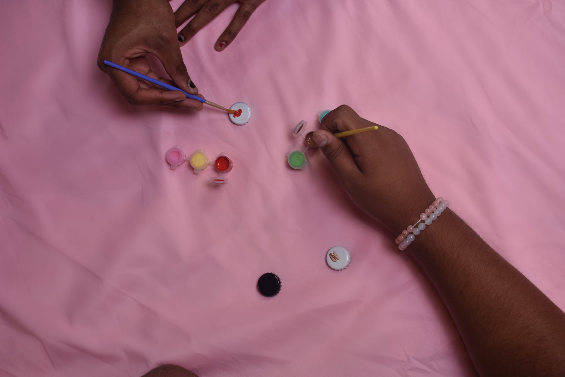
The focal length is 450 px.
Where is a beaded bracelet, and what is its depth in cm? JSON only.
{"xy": [421, 222], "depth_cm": 48.7}
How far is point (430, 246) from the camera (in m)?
0.484
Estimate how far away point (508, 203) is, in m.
0.531
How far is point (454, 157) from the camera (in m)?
0.550
